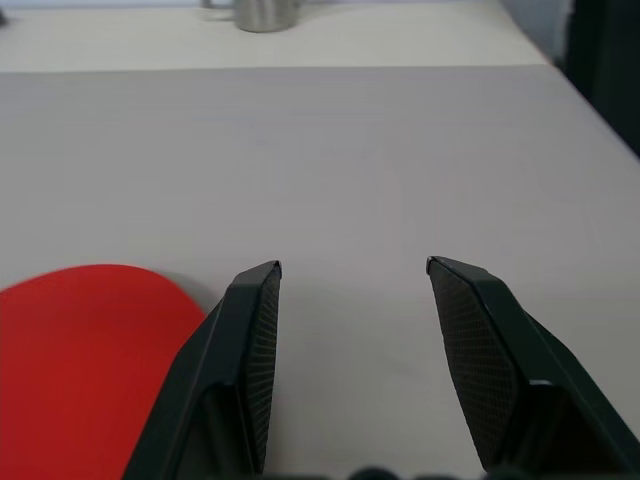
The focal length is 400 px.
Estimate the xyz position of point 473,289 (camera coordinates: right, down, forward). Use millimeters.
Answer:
(30, 9, 76)

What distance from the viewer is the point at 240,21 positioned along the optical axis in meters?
0.475

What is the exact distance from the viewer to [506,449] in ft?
0.216

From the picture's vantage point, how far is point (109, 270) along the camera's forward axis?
0.207 meters

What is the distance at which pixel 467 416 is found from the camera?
7.9 cm

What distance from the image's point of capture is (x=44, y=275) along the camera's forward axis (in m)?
0.209

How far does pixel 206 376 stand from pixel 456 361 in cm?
5.3

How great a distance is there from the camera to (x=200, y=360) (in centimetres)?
6.4

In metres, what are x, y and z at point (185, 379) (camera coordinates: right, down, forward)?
(-0.021, 0.022, 0.062)

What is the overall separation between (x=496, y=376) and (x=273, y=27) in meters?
0.516

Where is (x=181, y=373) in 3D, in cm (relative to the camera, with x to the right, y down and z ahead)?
(-2.2, 2.1, 6.4)

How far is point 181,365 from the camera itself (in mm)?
65

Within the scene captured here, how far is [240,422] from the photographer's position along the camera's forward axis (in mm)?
62

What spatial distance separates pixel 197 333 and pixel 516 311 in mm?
57

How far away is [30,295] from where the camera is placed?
7.84 inches

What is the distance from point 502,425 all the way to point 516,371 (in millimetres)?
11
